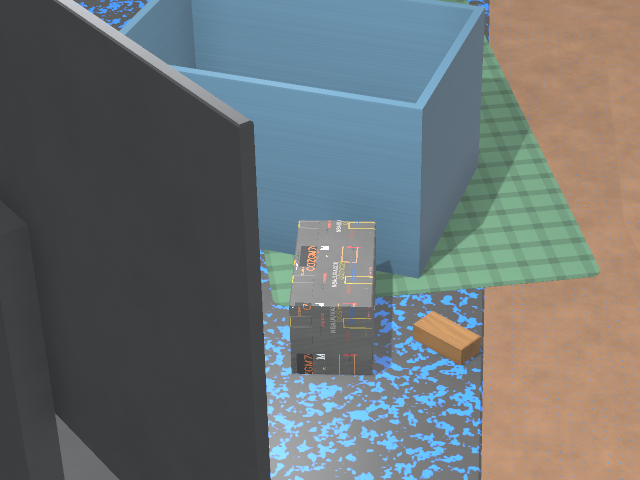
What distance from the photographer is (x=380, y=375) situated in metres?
1.284

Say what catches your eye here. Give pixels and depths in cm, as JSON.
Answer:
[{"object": "block", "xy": [446, 337], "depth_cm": 129.6}]

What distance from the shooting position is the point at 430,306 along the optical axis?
1361 millimetres

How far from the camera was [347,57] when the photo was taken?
1524mm

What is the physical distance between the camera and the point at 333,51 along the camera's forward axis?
152.6cm

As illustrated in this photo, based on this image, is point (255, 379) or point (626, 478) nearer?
point (255, 379)

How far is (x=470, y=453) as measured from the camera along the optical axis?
1.205 meters

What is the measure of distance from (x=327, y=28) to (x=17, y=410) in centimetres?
60.9

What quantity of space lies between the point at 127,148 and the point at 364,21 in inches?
28.07

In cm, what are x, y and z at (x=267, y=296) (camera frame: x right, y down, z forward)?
(-4.6, 4.9, 137.7)

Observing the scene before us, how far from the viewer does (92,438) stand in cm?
101.5

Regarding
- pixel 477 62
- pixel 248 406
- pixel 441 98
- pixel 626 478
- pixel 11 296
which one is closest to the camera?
pixel 248 406

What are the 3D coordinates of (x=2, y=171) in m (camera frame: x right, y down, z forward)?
(-0.195, -0.042, 0.975)

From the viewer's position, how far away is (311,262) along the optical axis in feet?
4.251

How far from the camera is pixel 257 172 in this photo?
1.392 m

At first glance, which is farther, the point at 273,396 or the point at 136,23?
the point at 136,23

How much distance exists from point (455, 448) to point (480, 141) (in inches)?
18.12

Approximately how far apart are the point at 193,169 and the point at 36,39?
0.154m
